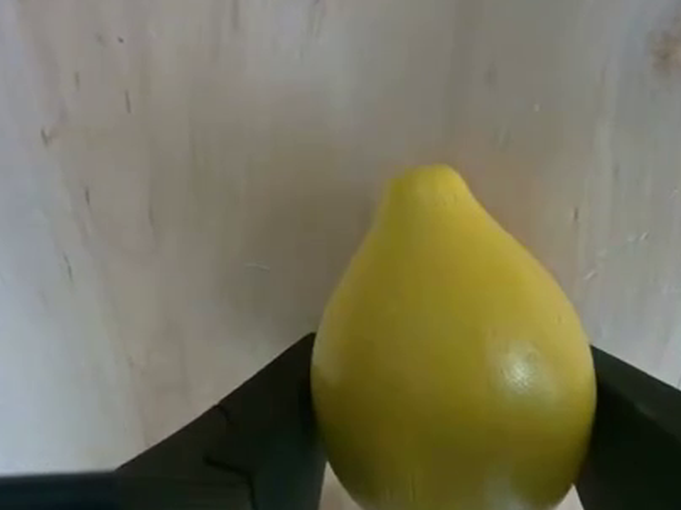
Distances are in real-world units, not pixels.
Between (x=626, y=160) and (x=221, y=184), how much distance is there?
0.227ft

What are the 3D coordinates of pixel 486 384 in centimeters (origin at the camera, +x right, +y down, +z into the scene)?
(2.0, 1.7, 7.1)

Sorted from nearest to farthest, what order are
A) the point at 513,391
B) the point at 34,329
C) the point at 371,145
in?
the point at 513,391 < the point at 371,145 < the point at 34,329

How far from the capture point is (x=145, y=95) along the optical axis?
9.3 cm

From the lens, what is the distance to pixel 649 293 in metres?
0.10

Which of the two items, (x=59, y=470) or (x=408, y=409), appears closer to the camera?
(x=408, y=409)

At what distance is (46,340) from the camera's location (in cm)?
12.0

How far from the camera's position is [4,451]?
0.14m

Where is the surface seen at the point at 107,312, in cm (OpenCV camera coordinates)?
(-4.6, 1.1, 11.4)

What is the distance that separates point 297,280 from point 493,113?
47 mm

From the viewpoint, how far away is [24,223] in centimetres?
10.7

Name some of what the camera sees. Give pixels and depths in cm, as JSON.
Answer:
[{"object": "toy lemon", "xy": [452, 382], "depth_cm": 7.2}]

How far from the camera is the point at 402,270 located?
7.8 cm

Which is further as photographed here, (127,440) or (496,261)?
(127,440)

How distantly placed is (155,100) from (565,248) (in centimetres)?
7.4

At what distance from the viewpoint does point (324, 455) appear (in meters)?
0.09

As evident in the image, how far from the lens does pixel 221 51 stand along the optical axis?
0.09 meters
